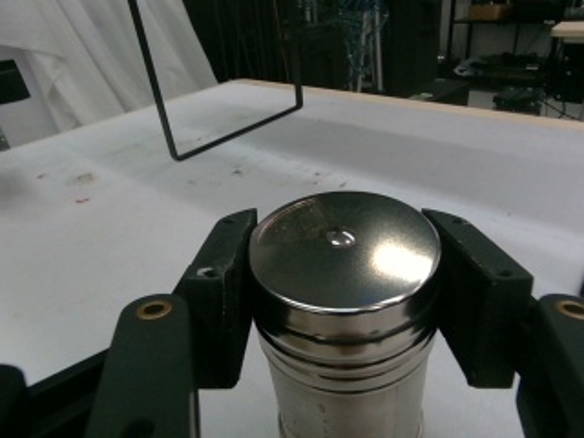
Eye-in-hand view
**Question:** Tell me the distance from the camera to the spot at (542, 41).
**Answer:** Approximately 2.644 meters.

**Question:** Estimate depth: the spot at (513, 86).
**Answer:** Approximately 2.603 meters.

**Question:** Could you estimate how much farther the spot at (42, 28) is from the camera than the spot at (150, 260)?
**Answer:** Approximately 1.240 meters.

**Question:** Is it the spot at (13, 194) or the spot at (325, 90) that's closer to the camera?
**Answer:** The spot at (13, 194).

